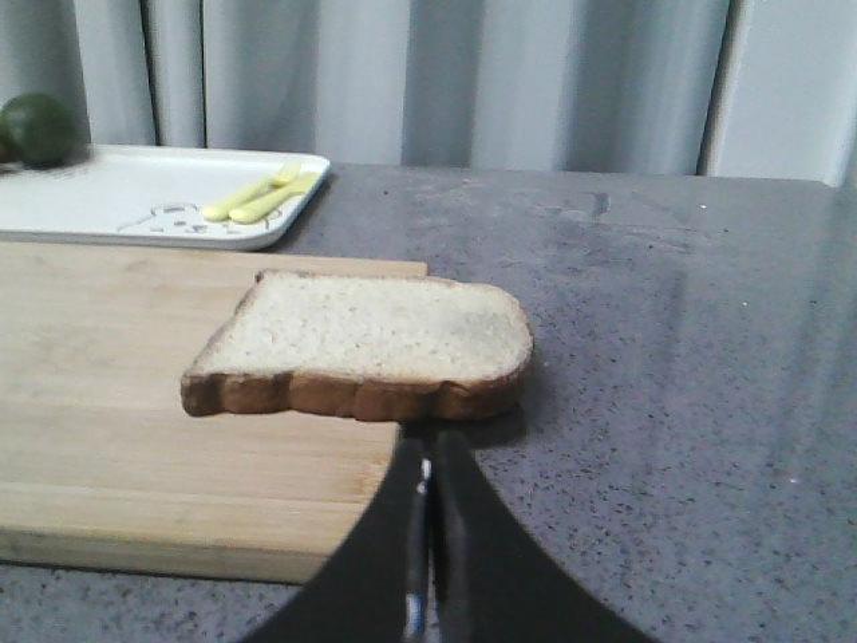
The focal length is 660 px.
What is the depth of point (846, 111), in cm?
66.3
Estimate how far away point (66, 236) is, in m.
0.455
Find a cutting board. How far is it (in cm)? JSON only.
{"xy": [117, 481], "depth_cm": 22.3}
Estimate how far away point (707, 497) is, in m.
0.245
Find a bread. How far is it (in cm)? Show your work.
Location: (370, 348)
Edges: (208, 342), (532, 352)
Size in pixels = √((532 − 208)² + (352 − 342)²) = 324 px
Actual size ≈ 13.5 cm
Depth = focal length × actual size ÷ size in pixels = 660 × 13.5 ÷ 324 = 27.5 cm
